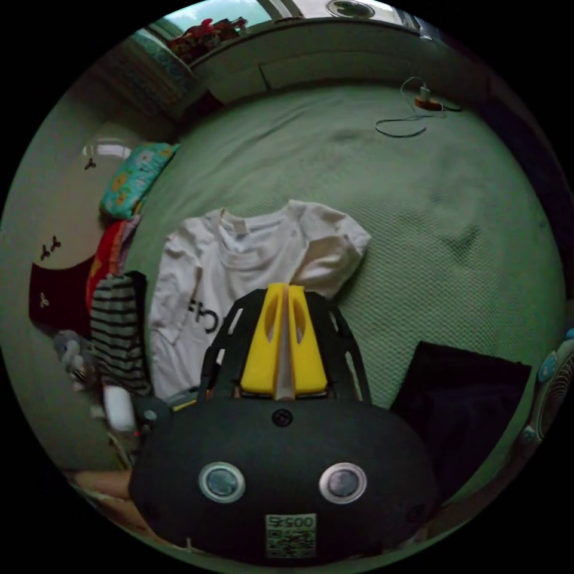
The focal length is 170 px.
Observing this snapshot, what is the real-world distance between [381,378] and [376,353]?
45 millimetres

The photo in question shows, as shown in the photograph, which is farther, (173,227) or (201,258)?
(173,227)

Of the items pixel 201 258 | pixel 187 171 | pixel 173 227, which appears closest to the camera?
pixel 201 258

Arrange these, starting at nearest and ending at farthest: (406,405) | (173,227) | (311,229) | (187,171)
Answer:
(406,405) < (311,229) < (173,227) < (187,171)

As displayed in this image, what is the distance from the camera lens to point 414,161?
0.286m

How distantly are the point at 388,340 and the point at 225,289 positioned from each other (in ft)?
1.140

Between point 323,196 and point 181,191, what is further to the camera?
point 181,191

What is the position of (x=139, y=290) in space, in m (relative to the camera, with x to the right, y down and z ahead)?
(-0.547, 0.000, 0.465)

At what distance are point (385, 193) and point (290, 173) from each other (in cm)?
25.3

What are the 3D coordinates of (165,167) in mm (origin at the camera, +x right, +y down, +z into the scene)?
(-862, -856, 776)

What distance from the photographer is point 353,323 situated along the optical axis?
26.7 cm

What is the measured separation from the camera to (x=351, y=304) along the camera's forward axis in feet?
0.901

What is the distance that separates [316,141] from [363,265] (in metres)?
0.446

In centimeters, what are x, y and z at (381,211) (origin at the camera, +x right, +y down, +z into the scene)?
(18.9, -16.1, 29.0)

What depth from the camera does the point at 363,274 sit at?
278 mm

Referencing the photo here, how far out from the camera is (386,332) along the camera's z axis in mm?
246

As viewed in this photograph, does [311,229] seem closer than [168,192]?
Yes

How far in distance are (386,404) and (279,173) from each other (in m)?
0.588

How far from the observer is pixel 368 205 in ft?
0.994

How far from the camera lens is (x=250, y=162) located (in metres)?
0.460

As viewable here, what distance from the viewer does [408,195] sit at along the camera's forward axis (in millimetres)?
279

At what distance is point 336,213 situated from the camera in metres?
0.299

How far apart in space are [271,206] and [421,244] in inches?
13.45
